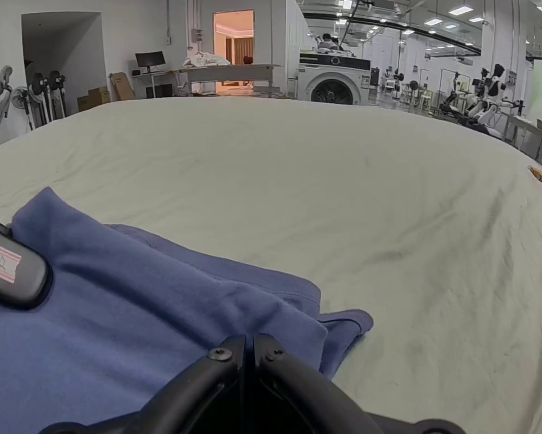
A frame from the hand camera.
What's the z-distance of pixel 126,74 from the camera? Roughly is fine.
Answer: Approx. 187 inches.
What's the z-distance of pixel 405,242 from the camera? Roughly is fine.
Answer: Approx. 8 inches.
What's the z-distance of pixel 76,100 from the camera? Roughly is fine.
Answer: Approx. 179 inches.
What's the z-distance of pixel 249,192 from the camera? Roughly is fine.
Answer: Approx. 11 inches.
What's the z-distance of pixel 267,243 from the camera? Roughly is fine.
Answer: Approx. 8 inches.
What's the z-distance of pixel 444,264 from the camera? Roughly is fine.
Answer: Approx. 7 inches.
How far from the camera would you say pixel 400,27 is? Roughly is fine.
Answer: Approx. 221 inches.
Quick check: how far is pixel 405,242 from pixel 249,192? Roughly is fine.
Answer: Approx. 6 inches.
